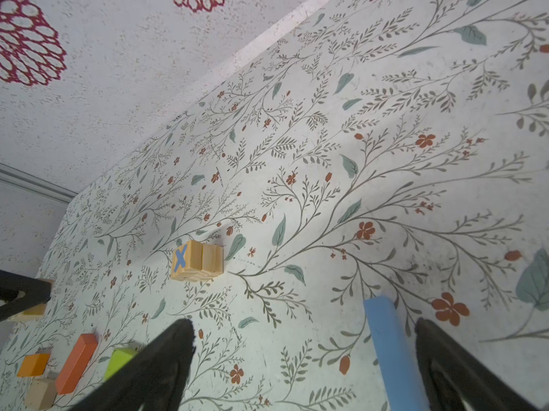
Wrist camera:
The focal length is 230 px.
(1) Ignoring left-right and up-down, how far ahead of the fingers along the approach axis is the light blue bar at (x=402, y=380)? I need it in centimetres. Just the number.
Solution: 0.8
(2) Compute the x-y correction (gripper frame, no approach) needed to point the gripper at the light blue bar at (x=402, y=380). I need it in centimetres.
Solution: 5.3 right and 4.8 down
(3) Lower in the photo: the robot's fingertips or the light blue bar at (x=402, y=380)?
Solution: the light blue bar at (x=402, y=380)
